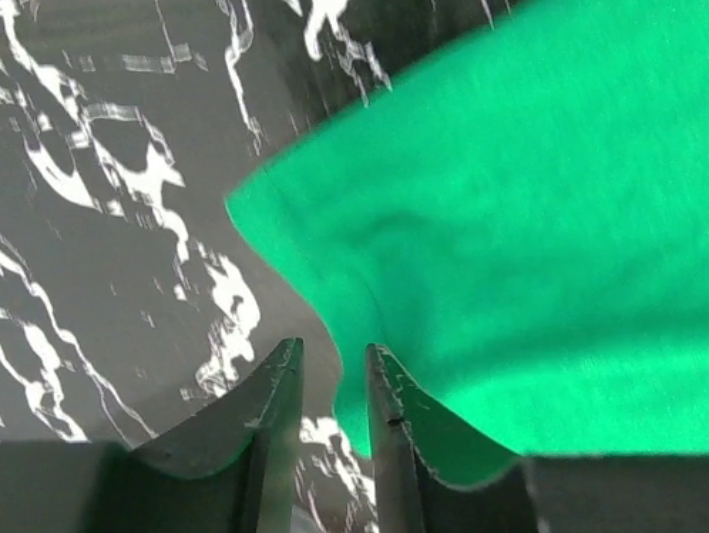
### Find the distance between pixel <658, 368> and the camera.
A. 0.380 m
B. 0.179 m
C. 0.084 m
B

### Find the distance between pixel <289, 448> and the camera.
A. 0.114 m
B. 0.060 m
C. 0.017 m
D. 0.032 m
A

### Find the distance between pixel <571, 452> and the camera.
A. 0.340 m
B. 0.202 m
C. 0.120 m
B

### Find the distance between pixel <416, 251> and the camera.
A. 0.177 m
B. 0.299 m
A

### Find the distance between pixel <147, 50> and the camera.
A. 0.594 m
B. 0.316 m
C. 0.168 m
C

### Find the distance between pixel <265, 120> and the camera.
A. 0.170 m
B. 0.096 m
A

